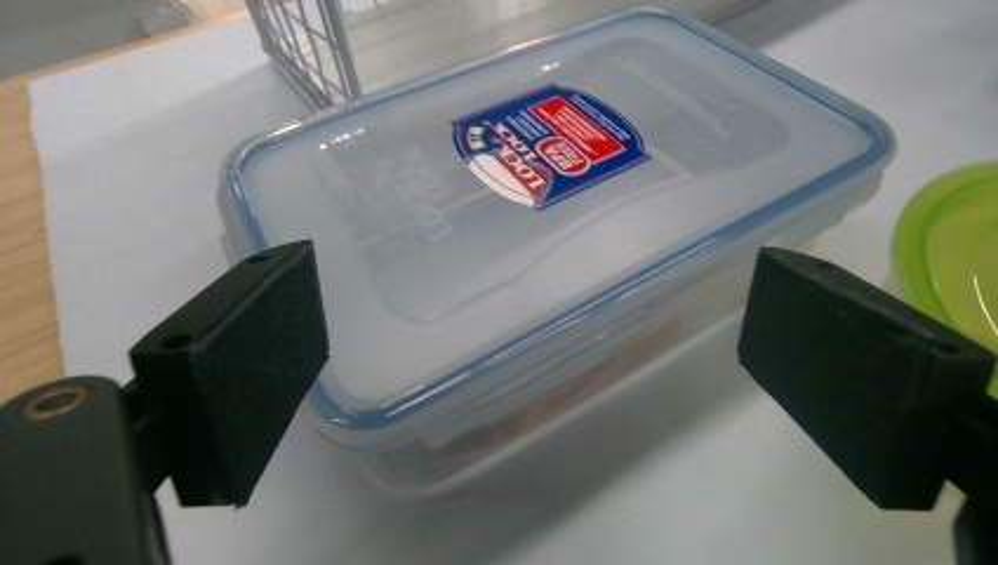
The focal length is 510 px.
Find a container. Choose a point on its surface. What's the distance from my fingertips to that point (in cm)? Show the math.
Where the fingertips would meet: at (544, 291), depth ≈ 11.2 cm
Container: at (537, 201), depth ≈ 15.0 cm
Forward = object depth − fingertip depth = 15.0 − 11.2 = 3.8 cm
Right of the fingertips ≈ 0.1 cm
Down from the fingertips ≈ -2.6 cm
Total distance = √(forward² + right² + down²) = √(3.8² + 0.1² + (-2.6)²) = 4.6 cm
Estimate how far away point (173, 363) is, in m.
0.065
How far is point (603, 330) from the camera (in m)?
0.133
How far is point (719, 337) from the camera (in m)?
0.195
